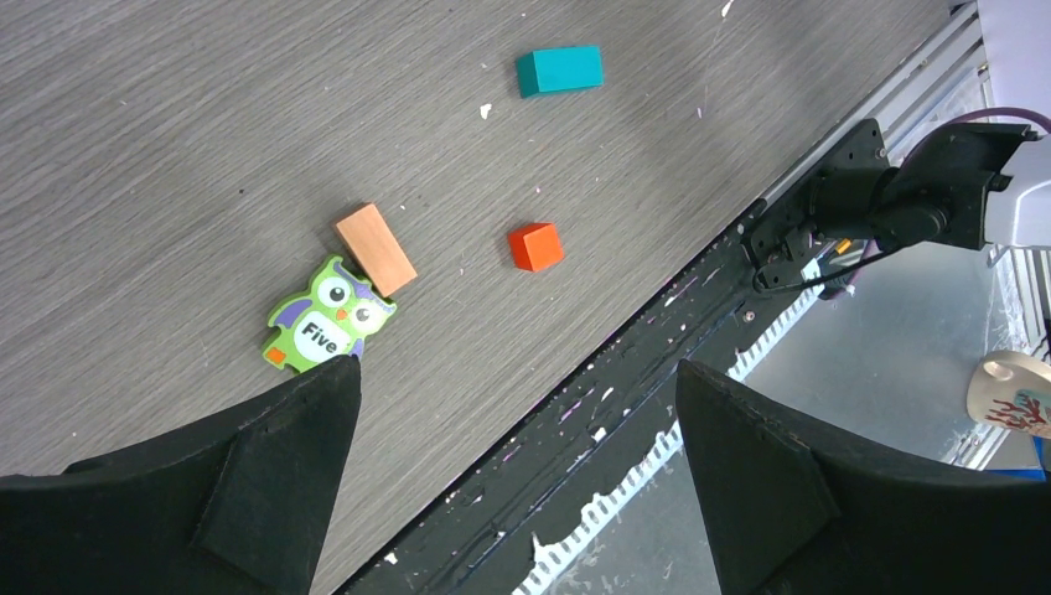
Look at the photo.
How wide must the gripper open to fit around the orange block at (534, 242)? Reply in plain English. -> The width across the orange block at (534, 242) works out to 3.3 cm.
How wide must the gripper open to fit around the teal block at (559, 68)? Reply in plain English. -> The width across the teal block at (559, 68) works out to 2.6 cm.
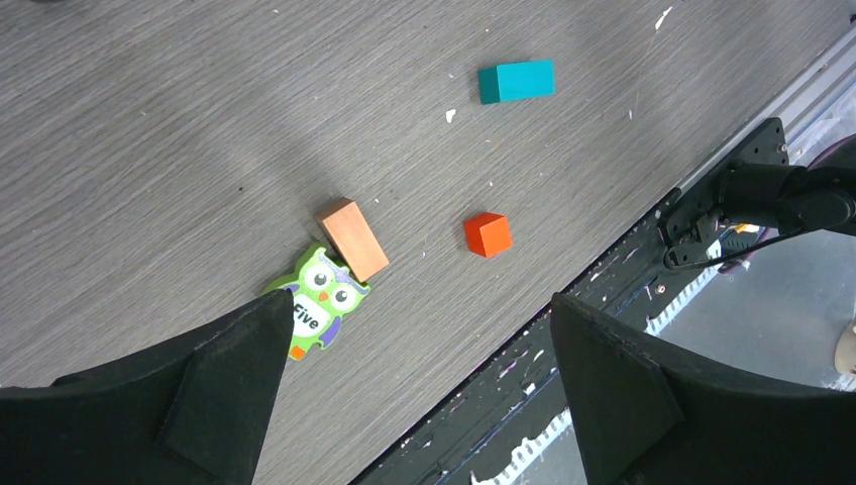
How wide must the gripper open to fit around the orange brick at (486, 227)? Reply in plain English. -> The width across the orange brick at (486, 227) works out to 3.2 cm.
